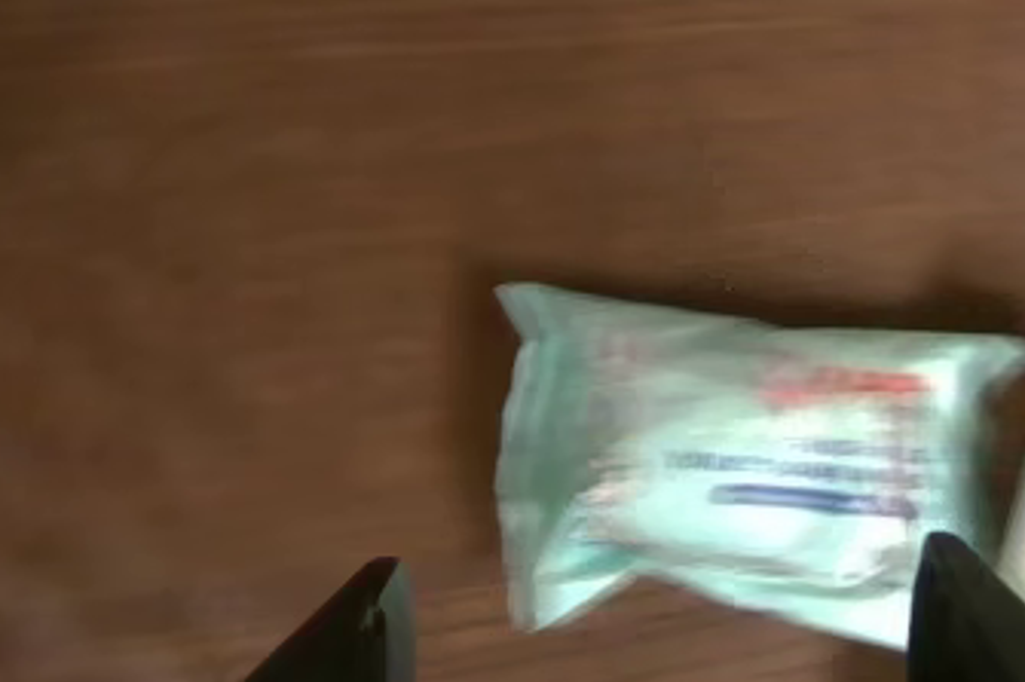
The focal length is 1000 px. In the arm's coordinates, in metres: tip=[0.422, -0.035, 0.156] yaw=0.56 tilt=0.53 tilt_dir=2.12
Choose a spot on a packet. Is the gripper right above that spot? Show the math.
Packet: pixel (741, 457)
Where the gripper would land: (630, 451)
Offset right in the picture ≈ 0.025 m
Offset up in the picture ≈ -0.002 m
Picture right, in the arm's axes = (cos(yaw), sin(yaw)) = (cos(0.56), sin(0.56)) = (0.847, 0.531)
Picture up, in the arm's axes = (-sin(yaw), cos(yaw)) = (-0.531, 0.847)
Move = offset right * picture right + offset up * picture up = 0.025 * (0.847, 0.531) + (-0.002) * (-0.531, 0.847) = (0.022, 0.012) m
Goal = tip + move = (0.422, -0.035) + (0.022, 0.012) = (0.444, -0.023) m
Distance to move = sqrt(0.022^2 + 0.012^2) = 0.025 m
Lined up (within 0.02 m)? 0.025 >= 0.02, so no
